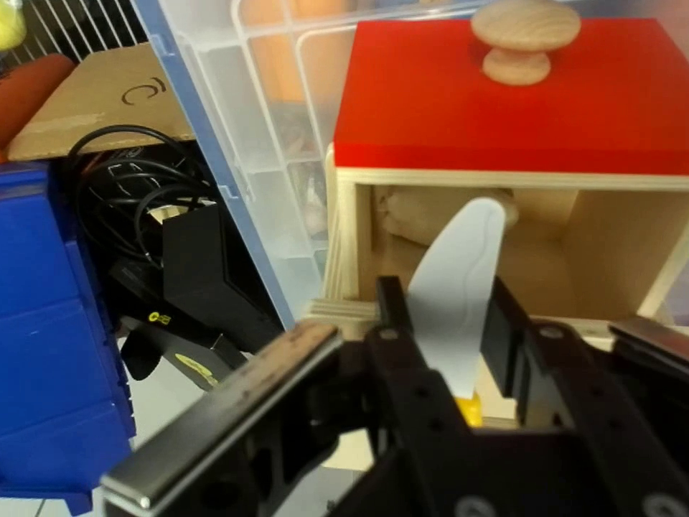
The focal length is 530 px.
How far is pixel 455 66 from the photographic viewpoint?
0.591 ft

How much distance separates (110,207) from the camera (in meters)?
0.486

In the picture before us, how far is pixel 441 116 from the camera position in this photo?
0.160 m

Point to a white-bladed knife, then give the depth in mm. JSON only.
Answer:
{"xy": [456, 301], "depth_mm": 155}

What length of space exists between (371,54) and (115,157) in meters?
0.357

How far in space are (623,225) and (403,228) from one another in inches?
3.66

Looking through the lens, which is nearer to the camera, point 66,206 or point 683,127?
point 683,127

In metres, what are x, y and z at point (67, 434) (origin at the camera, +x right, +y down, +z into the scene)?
(-0.270, 0.172, 0.517)

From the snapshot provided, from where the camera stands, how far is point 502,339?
142mm

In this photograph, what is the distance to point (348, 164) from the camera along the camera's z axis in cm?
15.9

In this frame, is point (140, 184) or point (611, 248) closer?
point (611, 248)

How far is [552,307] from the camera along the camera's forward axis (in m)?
0.241

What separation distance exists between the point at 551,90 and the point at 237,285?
346 mm

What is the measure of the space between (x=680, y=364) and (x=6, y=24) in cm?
69.7

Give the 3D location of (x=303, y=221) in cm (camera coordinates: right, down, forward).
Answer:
(-2.5, -2.3, 32.0)

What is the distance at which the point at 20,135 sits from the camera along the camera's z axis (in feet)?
1.690

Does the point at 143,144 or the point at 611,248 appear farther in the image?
the point at 143,144

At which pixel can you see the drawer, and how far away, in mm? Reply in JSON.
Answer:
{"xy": [423, 107], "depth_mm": 165}

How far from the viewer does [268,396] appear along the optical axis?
0.102m
